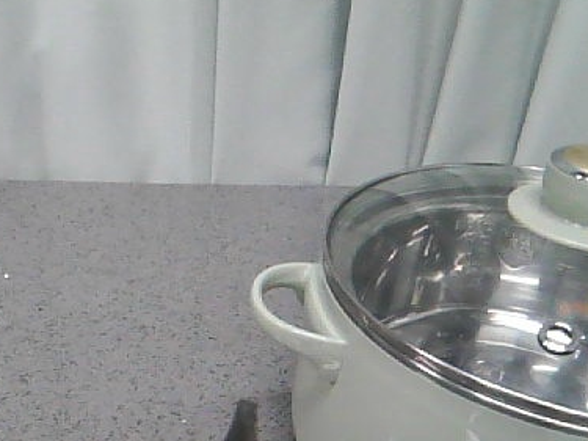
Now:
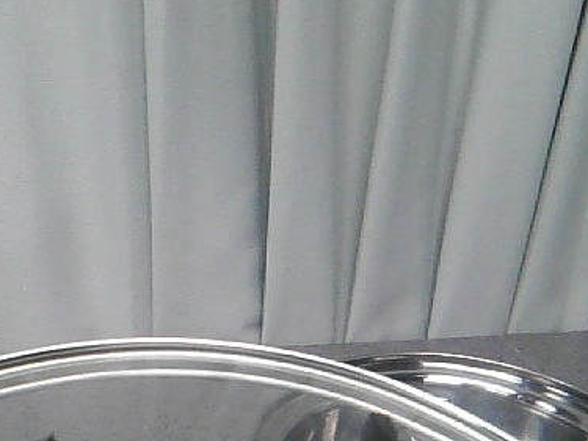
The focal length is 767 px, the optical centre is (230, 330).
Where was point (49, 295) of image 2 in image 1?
[104, 113]
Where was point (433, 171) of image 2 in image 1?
out of view
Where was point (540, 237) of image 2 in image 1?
out of view
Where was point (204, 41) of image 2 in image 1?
out of view
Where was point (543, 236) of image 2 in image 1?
out of view
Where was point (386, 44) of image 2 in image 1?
out of view
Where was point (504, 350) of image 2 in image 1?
out of view
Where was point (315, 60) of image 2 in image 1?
out of view
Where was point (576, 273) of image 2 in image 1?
out of view
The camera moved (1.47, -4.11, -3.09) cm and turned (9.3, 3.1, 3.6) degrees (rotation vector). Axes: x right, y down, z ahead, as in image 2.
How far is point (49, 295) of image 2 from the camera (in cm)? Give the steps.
Same point in image 1: (104, 113)
Lens distortion: small
Without the rotation = (104, 113) rotated by (-9.3, -3.1, -3.6) degrees = (56, 250)
Parallax in y = 250 - 295 = -45 px
Pixels from centre = 250 - 330 = -80 px
Depth = (focal length * move down - pixels from centre * move ahead) / parallax = (767 * (-4.11) - (-80) * (-3.09)) / (-45) = (-3152.37 - 247.2) / (-45) = -3399.57 / (-45) = 75.5 cm
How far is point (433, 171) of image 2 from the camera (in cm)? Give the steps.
Same point in image 1: out of view, so can't triangulate
Depth ≈ 78.0 cm
